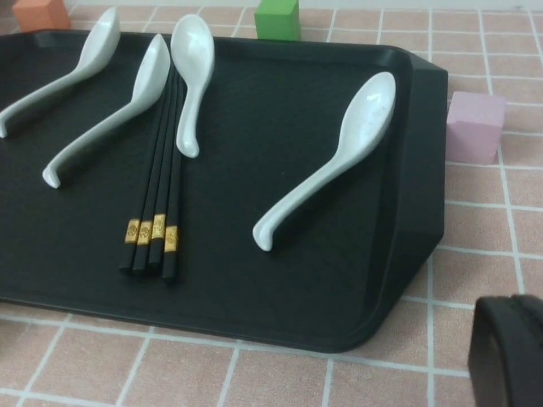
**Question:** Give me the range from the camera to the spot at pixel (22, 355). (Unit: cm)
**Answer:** Estimated at 30.6 centimetres.

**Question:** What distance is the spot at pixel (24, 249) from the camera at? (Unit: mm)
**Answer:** 359 millimetres or so.

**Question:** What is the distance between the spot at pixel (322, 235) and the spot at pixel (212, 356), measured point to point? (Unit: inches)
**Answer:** The distance is about 4.3 inches.

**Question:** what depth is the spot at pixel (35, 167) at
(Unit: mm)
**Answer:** 419 millimetres or so.

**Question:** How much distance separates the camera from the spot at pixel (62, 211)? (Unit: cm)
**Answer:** I'd say 38.2 centimetres.

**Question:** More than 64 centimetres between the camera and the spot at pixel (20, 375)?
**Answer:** No

